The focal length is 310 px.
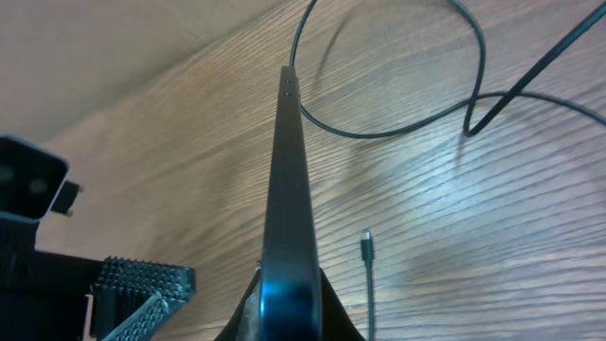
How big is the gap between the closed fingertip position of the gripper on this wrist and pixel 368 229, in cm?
22.2

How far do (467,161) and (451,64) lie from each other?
100 mm

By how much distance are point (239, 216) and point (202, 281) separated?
92mm

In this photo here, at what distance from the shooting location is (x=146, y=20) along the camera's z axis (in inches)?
15.57

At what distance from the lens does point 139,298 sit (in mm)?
181

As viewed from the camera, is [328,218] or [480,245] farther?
[328,218]

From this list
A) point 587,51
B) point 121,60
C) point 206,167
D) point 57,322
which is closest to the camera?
point 57,322

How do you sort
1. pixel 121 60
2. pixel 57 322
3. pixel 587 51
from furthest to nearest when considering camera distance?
pixel 121 60
pixel 587 51
pixel 57 322

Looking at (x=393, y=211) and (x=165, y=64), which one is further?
(x=165, y=64)

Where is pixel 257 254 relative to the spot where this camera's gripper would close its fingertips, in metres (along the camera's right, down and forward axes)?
(-0.049, 0.062, 0.255)

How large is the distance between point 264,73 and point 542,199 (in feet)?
1.060

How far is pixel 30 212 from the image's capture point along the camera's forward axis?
0.574ft

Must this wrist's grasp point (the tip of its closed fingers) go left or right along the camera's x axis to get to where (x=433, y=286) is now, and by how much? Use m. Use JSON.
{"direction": "right", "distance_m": 0.119}

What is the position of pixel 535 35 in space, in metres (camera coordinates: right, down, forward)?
(0.217, -0.123, 0.280)

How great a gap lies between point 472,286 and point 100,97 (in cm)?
58.8

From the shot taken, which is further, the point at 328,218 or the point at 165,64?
the point at 165,64

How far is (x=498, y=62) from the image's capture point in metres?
0.288

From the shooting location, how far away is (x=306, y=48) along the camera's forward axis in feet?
1.246

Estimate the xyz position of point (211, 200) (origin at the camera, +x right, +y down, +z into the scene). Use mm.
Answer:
(-112, 40, 391)

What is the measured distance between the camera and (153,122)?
465 mm

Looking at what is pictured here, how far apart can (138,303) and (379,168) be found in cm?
23.5

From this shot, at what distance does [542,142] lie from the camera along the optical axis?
0.262 meters

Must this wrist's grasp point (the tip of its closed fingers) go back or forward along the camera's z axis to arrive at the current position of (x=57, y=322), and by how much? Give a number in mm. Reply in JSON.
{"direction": "forward", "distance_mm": 80}

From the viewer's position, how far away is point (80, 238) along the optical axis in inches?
18.88

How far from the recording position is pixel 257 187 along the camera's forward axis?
0.368 meters

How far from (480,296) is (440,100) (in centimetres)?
18.1

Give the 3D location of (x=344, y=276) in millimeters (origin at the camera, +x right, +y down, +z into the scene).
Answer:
(44, 106, 305)
